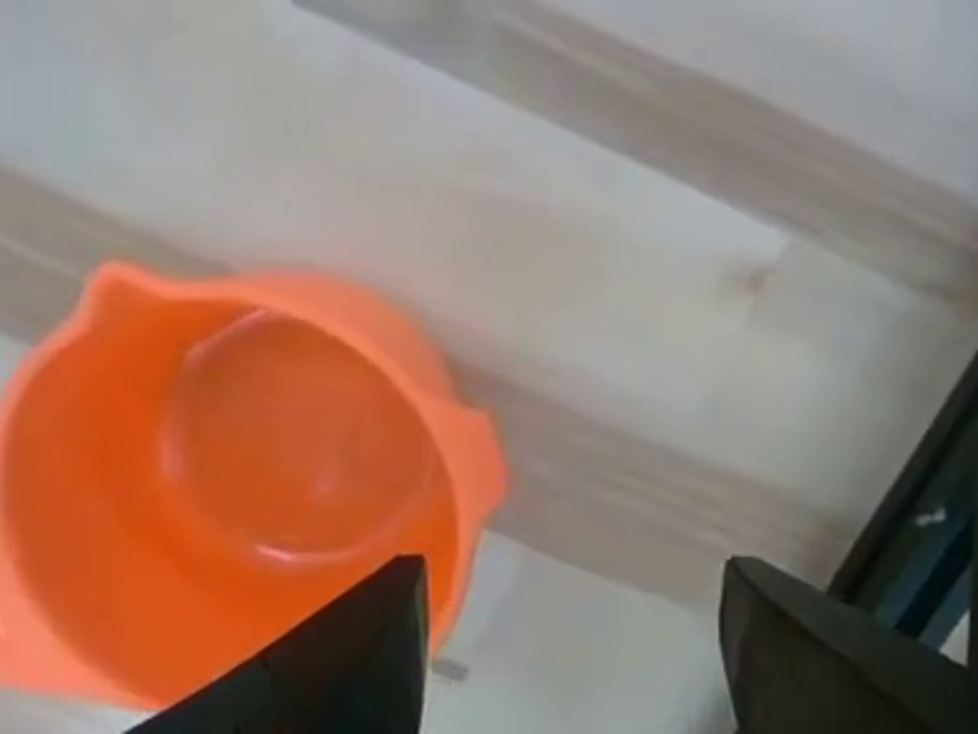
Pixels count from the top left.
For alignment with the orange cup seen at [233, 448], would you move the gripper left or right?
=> left
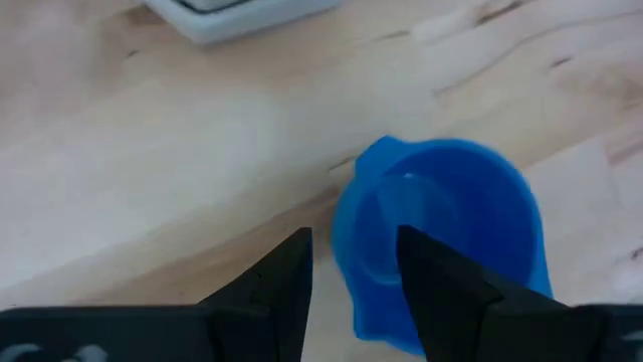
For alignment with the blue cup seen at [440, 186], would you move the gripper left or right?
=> right
